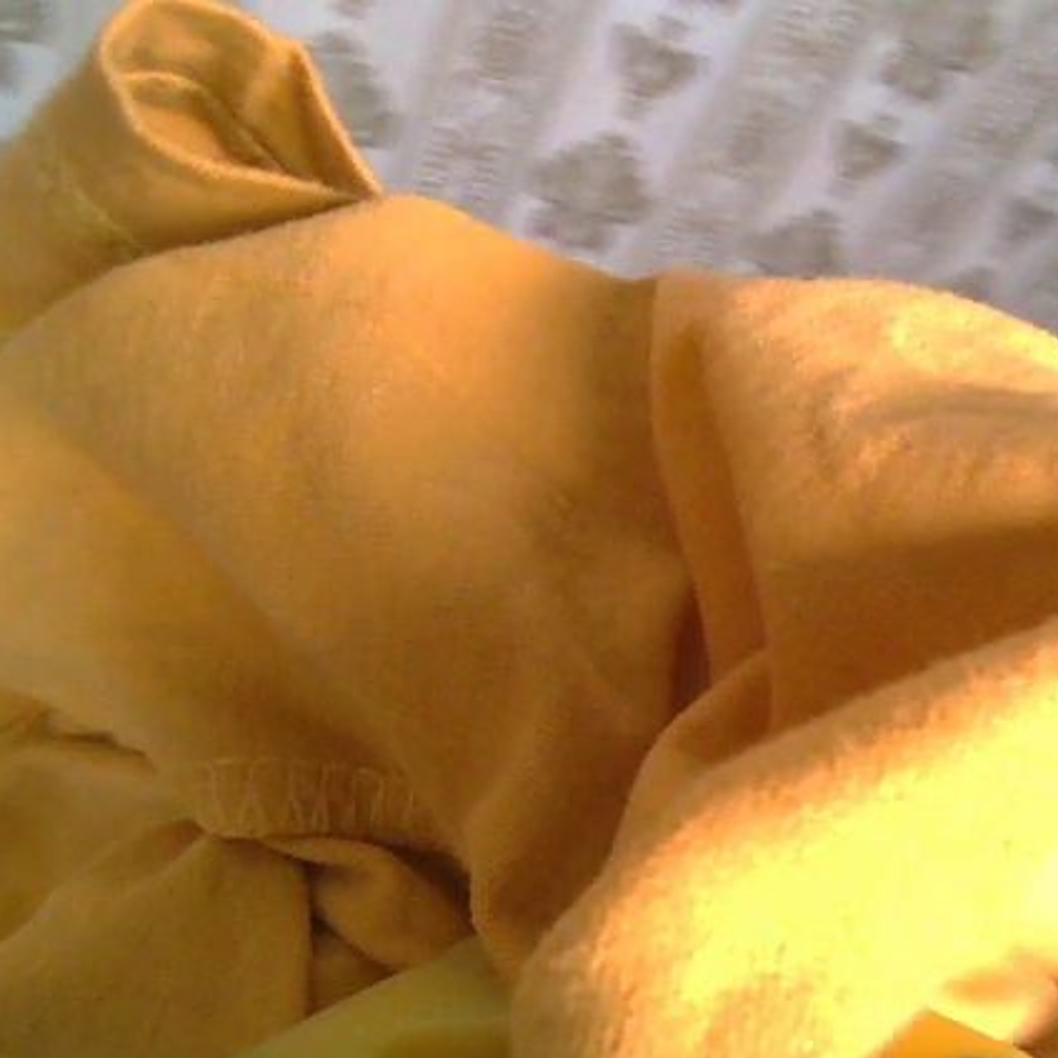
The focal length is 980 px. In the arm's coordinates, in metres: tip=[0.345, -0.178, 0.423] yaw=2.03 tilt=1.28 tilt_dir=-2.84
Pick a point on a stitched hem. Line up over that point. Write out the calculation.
Stitched hem: pixel (281, 796)
Where the gripper would land: (620, 958)
Offset right in the image ≈ -0.033 m
Offset up in the image ≈ 0.024 m
Image right, in the arm's axes = (cos(yaw), sin(yaw)) = (cos(2.03), sin(2.03)) = (-0.443, 0.896)
Image up, in the arm's axes = (-sin(yaw), cos(yaw)) = (-0.896, -0.443)
Move = offset right · image right + offset up · image up = -0.033 · (-0.443, 0.896) + 0.024 · (-0.896, -0.443) = (-0.007, -0.040) m
Goal = tip + move = (0.345, -0.178) + (-0.007, -0.040) = (0.338, -0.218) m
Distance to move = √((-0.007)² + (-0.040)²) = 0.041 m
Already lined up (within 0.02 m)? 0.041 ≥ 0.02, so no
